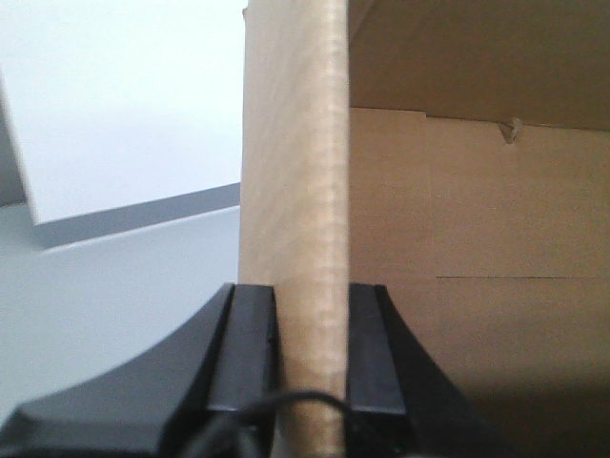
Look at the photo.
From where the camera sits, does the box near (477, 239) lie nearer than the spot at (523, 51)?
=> No.
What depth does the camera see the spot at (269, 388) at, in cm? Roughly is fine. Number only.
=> 8
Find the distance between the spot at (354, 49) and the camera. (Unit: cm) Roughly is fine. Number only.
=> 26
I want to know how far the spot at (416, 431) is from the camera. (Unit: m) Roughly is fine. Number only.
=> 0.06
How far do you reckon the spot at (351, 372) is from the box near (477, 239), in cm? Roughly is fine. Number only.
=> 31
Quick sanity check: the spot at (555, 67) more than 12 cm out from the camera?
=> Yes.
